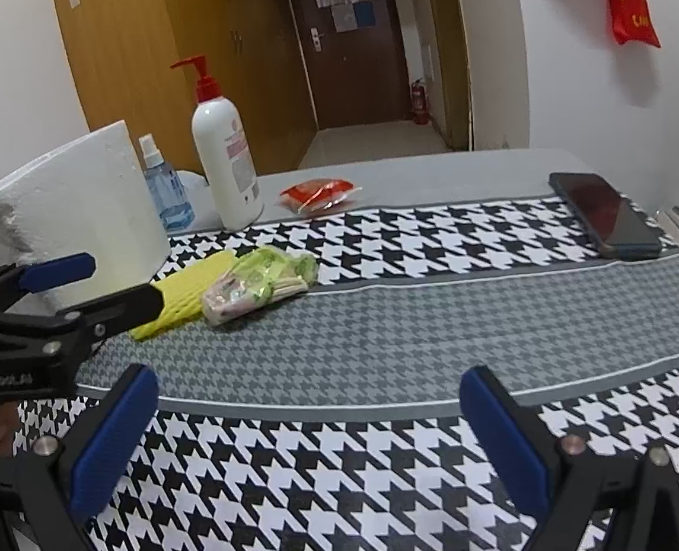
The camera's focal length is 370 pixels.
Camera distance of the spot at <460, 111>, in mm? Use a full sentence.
The spot at <460, 111> is at a depth of 2467 millimetres.

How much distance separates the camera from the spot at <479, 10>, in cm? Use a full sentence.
The camera is separated from the spot at <479, 10> by 123.3 centimetres.

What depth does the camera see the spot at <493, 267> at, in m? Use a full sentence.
The distance from the camera to the spot at <493, 267> is 0.271 metres.

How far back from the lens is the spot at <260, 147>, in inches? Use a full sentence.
In this image, the depth of the spot at <260, 147> is roughly 79.5 inches.

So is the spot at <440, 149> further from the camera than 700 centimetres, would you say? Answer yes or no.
No.

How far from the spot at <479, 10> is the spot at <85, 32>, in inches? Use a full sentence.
The estimated distance from the spot at <479, 10> to the spot at <85, 32> is 69.7 inches.

